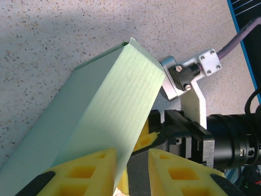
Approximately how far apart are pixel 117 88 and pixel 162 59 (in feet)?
0.27

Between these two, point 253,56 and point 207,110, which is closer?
point 207,110

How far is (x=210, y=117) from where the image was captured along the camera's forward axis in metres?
0.18

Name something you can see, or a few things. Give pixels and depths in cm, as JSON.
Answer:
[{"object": "green paper box", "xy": [106, 106], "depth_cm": 8.6}]

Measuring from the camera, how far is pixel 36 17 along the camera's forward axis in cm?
18.1

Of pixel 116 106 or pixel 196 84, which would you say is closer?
pixel 116 106

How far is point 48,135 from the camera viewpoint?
4.11 inches

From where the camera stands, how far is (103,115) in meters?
0.09

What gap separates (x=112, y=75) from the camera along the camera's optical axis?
0.296ft

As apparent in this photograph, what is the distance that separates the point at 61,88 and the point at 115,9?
0.488 feet

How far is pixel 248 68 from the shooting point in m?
0.51

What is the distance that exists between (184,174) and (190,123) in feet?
0.29

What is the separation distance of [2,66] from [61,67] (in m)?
0.06

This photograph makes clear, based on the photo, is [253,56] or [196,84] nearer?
[196,84]

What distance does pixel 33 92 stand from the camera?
0.17 meters

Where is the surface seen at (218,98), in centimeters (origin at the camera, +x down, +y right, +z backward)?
(0.1, 21.3, -38.1)

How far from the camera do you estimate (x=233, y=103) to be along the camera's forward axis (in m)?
0.42

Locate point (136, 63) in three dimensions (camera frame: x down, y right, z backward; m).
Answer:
(-0.021, 0.003, -0.098)
